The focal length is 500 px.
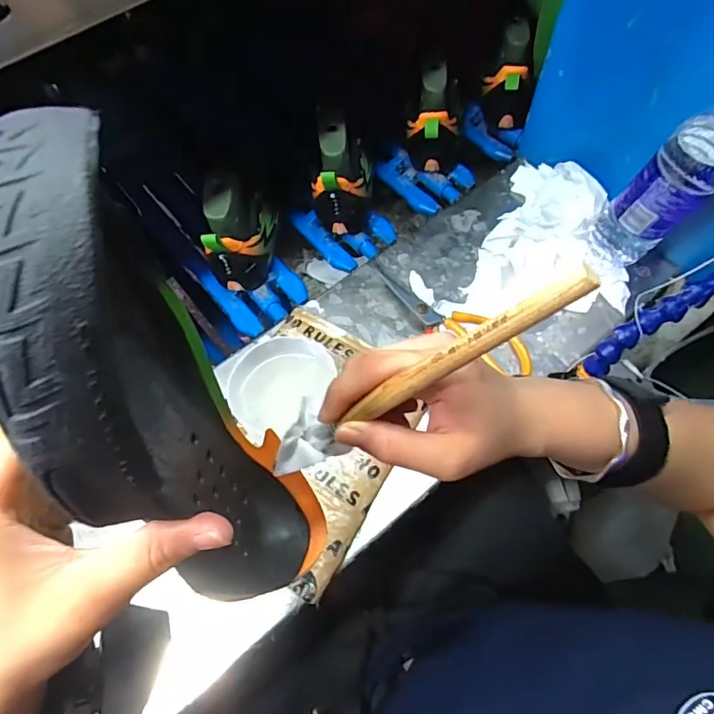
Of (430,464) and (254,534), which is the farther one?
(254,534)

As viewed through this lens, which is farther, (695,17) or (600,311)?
(600,311)

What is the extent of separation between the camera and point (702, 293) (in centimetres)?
43.3

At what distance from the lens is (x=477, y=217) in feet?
2.01

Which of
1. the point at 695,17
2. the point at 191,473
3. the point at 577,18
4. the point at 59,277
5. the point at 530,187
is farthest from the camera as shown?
the point at 530,187

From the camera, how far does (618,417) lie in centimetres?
28.1

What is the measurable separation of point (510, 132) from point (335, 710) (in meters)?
0.72

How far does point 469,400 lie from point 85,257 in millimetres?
173

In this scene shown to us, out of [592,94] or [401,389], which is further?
[592,94]

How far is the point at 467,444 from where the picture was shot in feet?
0.76

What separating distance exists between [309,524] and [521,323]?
18.0 cm

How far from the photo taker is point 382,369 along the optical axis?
22.5 cm

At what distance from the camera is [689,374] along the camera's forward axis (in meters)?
1.00

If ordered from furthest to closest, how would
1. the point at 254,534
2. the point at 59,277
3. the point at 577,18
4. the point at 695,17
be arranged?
1. the point at 577,18
2. the point at 695,17
3. the point at 254,534
4. the point at 59,277

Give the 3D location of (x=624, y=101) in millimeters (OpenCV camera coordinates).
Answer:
(271, -259, 508)

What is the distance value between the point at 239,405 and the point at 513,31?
0.56m

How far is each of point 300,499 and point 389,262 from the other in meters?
0.36

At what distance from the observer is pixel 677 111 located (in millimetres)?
471

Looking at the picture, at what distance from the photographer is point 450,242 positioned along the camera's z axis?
23.49 inches

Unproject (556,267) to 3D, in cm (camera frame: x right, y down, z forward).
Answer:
(22.0, -9.9, 55.3)

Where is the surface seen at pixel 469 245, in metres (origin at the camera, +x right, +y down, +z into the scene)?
(0.134, -0.133, 0.596)

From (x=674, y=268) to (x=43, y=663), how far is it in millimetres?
662

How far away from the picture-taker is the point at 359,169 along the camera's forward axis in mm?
606
